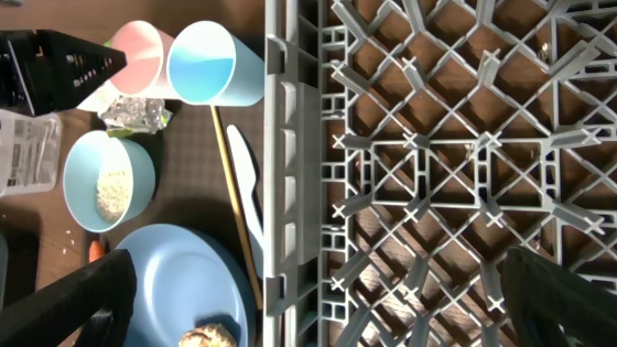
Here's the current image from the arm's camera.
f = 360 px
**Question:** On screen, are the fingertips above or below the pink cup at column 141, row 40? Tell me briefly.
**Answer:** In the camera image, the fingertips are below the pink cup at column 141, row 40.

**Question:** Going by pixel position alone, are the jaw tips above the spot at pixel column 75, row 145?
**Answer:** No.

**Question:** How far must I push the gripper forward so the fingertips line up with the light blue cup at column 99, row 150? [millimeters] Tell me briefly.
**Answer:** Estimated 329 mm.

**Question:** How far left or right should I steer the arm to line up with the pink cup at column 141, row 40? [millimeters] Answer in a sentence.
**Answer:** I'd say 182 mm to the left.

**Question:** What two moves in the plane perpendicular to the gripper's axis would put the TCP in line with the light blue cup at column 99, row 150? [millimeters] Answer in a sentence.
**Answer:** Move 279 mm to the left and 118 mm down.

